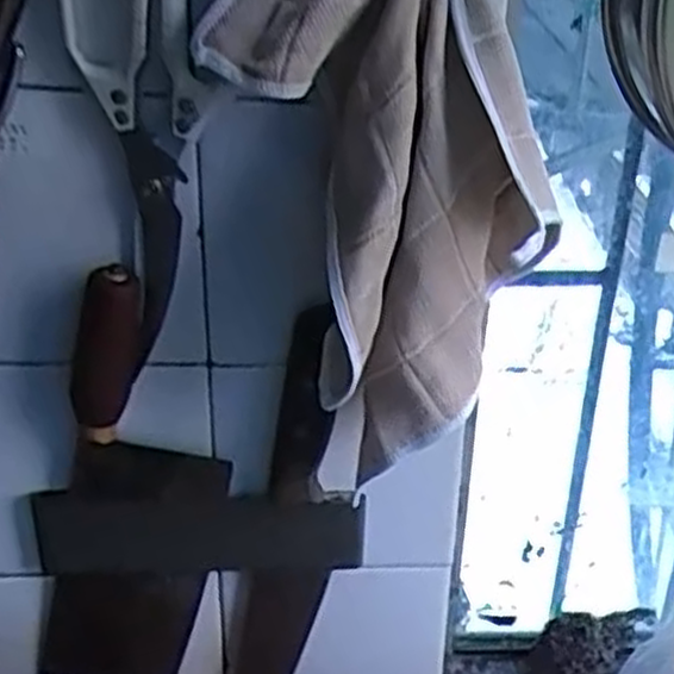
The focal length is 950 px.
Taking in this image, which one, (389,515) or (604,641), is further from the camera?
(604,641)

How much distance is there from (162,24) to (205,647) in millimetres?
397

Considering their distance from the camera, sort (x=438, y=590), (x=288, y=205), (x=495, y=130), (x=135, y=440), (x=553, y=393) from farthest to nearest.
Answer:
(x=553, y=393) → (x=438, y=590) → (x=135, y=440) → (x=288, y=205) → (x=495, y=130)

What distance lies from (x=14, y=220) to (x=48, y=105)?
0.202ft

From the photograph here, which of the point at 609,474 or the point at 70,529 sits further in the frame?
the point at 609,474

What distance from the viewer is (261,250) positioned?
0.524 m

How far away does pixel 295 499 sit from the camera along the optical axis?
0.582 metres

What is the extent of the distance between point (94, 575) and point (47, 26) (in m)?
0.333

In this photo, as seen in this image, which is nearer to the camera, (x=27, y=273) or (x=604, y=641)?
(x=27, y=273)

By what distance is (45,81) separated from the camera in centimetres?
48.7

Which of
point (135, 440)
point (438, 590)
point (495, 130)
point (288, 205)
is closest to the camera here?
point (495, 130)

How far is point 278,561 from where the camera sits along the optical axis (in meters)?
0.614

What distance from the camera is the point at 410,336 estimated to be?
475 millimetres

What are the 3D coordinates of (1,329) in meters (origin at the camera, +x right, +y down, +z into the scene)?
(-0.178, -0.003, 0.545)

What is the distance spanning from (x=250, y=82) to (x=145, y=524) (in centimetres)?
29.0

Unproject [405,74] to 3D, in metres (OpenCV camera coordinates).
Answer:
(0.033, -0.122, 0.448)

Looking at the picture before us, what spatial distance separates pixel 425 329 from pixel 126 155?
0.564ft

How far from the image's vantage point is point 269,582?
0.623 meters

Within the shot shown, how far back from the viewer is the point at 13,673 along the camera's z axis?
2.155 ft

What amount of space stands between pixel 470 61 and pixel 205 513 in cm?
31.4

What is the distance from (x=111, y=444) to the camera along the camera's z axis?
0.563 m

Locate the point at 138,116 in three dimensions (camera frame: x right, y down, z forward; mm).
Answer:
(-95, -107, 490)

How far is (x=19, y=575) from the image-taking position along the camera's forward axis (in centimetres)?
61.9
